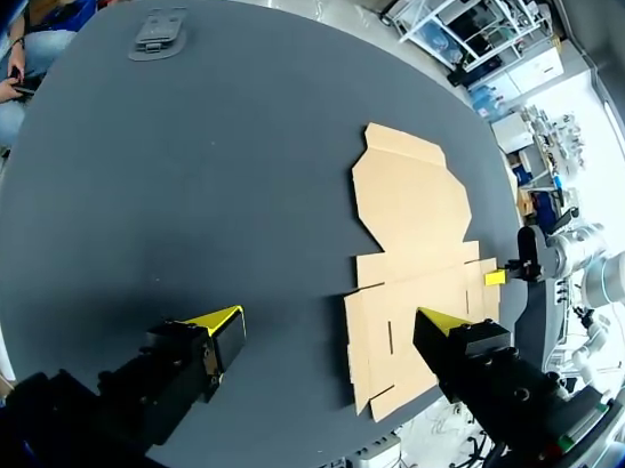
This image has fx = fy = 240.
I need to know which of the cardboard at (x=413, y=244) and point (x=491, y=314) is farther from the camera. Point (x=491, y=314)
